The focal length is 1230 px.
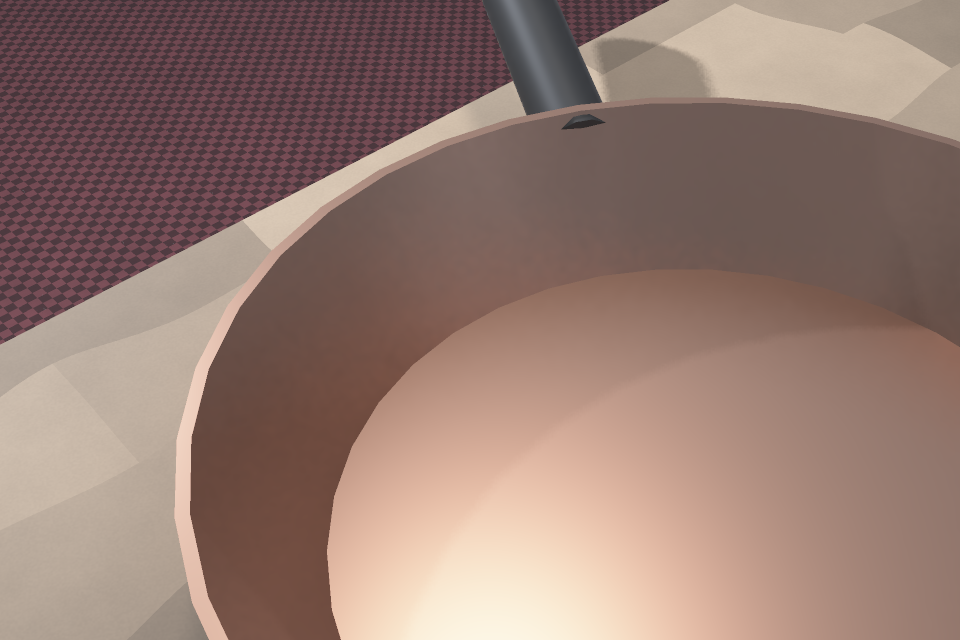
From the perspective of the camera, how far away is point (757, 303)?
0.345 meters

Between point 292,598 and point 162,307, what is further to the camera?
point 162,307

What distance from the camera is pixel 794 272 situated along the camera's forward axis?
0.351 meters

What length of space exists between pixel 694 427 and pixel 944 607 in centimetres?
7.2

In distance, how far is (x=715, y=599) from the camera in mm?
272

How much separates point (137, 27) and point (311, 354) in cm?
169.4

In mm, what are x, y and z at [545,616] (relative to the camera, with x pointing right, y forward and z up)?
(14, 270, -65)

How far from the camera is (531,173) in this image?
0.344m

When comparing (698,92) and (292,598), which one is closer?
(292,598)

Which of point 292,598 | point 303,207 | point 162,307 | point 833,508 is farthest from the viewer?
point 303,207

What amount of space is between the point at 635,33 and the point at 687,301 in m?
0.158

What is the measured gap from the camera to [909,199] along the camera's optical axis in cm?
33.6

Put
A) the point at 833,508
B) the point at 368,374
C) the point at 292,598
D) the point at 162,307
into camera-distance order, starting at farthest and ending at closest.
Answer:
the point at 162,307 → the point at 368,374 → the point at 833,508 → the point at 292,598

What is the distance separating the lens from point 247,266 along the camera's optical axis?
14.44 inches

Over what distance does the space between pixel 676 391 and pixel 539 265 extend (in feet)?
0.184

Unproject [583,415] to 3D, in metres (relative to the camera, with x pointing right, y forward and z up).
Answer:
(0.026, 0.314, -0.024)

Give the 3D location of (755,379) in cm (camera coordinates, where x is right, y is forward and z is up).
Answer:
(7.2, 32.3, -1.6)

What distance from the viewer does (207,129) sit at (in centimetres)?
165.5

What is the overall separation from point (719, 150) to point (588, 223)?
0.139ft

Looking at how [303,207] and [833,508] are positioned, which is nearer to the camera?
[833,508]

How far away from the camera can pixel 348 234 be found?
0.316 m

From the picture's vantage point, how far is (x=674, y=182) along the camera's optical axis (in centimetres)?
35.1

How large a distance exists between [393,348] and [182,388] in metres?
0.058
